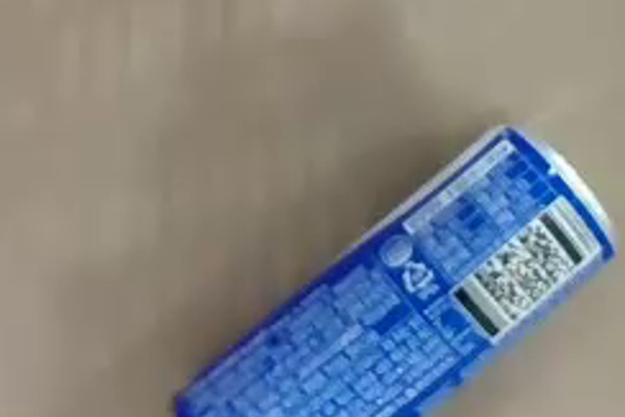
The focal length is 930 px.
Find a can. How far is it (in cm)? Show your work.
Pixel: (395, 321)
Edges: (336, 262), (447, 395)
Span in pixels = √((447 − 336)² + (395 − 262)²) = 173 px
Physical span ≈ 4.8 cm
Distance = focal length × physical span / span in pixels = 930 × 4.8 / 173 = 25.8 cm
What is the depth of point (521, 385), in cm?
30.2
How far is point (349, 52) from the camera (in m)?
0.27
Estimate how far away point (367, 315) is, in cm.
24.3
